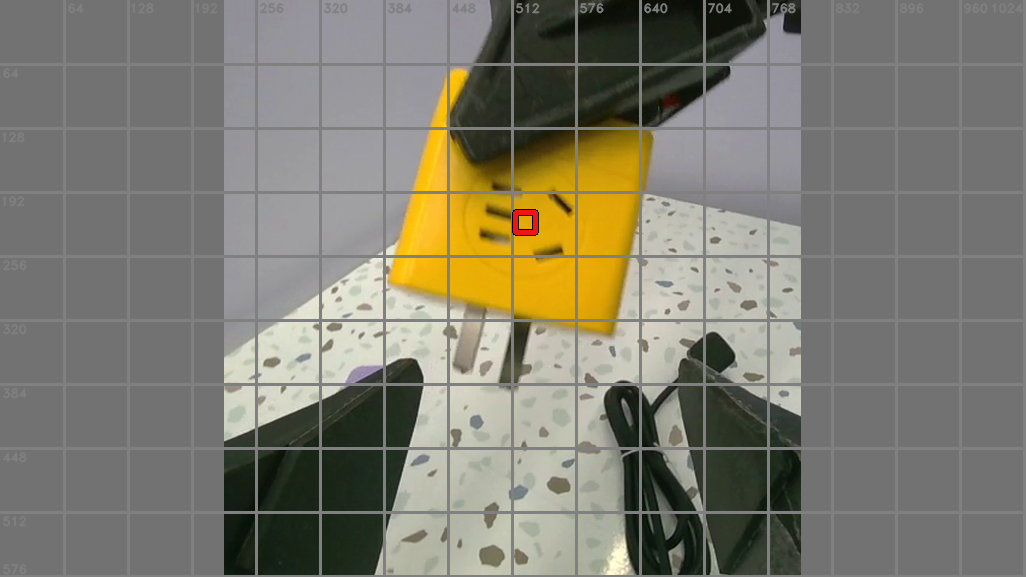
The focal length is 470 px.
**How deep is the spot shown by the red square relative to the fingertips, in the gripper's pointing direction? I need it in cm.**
1.2 centimeters

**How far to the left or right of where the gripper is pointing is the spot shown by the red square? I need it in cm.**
0.4 centimeters to the left

